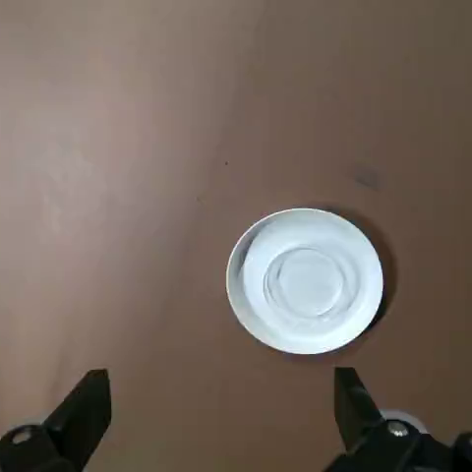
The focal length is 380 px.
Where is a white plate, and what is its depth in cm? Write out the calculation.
Location: (305, 282)
Edge pixels: (226, 281), (383, 281)
Size in pixels = 383 − 226 = 157 px
True size ≈ 18.3 cm
Depth = focal length × true size ÷ size in pixels = 380 × 18.3 ÷ 157 = 44.3 cm
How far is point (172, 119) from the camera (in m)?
0.445
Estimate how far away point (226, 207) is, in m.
0.460
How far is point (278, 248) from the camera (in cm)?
45.9
